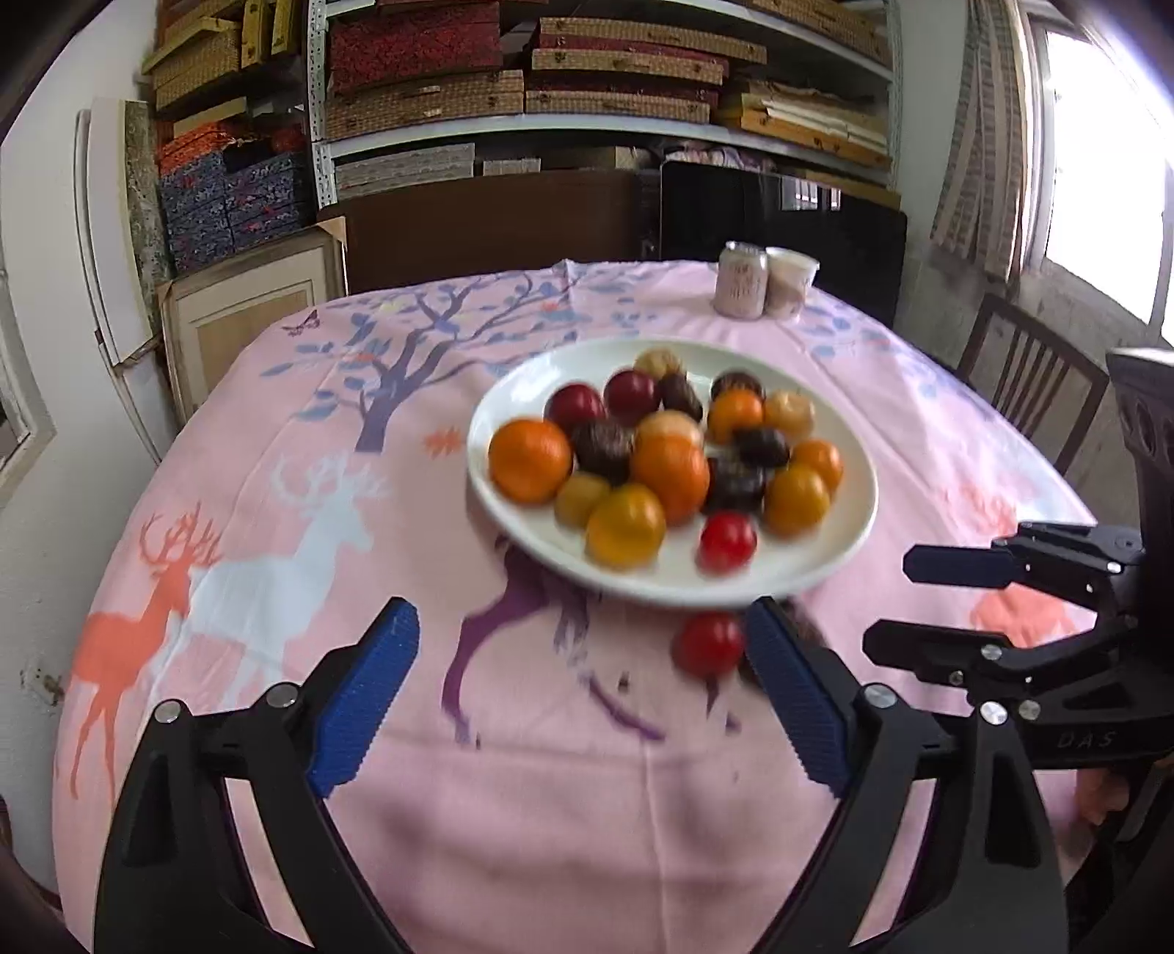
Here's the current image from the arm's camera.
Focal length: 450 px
Question: What's the minimum gripper opening that fits around the orange at <527, 448>?
Answer: approximately 4.5 centimetres

Question: What's the range from the camera to the orange at <527, 448>?
Answer: approximately 23.3 centimetres

Question: How far do you reckon the white plate at <784, 568> is from the orange at <527, 448>?
Answer: approximately 15.0 centimetres

Question: Work out which of the paper cup at <792, 269> and the small glossy red round fruit at <727, 548> is closer to the camera.
Answer: the small glossy red round fruit

